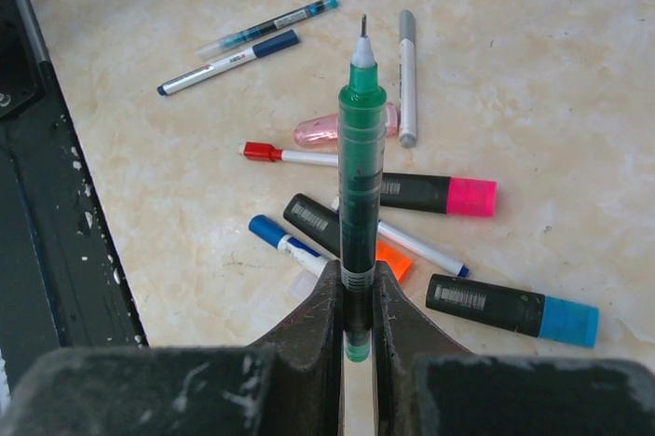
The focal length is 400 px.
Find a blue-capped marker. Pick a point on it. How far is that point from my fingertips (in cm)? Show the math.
Where the fingertips would meet: at (362, 270), depth ≈ 14.9 cm
Blue-capped marker: at (286, 39), depth ≈ 35.7 cm
Forward = object depth − fingertip depth = 35.7 − 14.9 = 20.8 cm
Right of the fingertips ≈ -7.3 cm
Down from the fingertips ≈ -17.7 cm
Total distance = √(forward² + right² + down²) = √(20.8² + (-7.3)² + (-17.7)²) = 28.3 cm
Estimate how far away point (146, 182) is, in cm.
35.9
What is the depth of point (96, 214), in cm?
36.3
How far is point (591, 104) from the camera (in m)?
0.29
